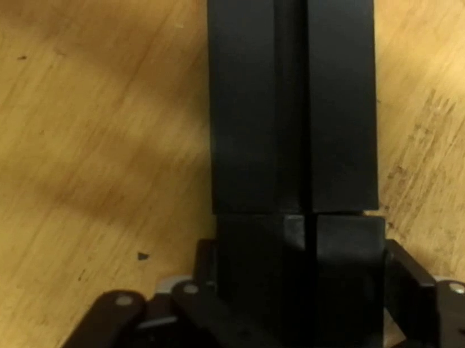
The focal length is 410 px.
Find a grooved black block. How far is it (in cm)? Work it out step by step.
Location: (340, 20)
Edge pixels: (310, 106), (375, 105)
Size in pixels = √((375 − 310)² + (106 − 105)²) = 65 px
Real size ≈ 2.6 cm
Distance from the camera = focal length × real size ÷ size in pixels = 410 × 2.6 ÷ 65 = 16.4 cm
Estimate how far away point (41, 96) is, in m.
0.17
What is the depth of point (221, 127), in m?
0.16
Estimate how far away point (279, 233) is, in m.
0.16
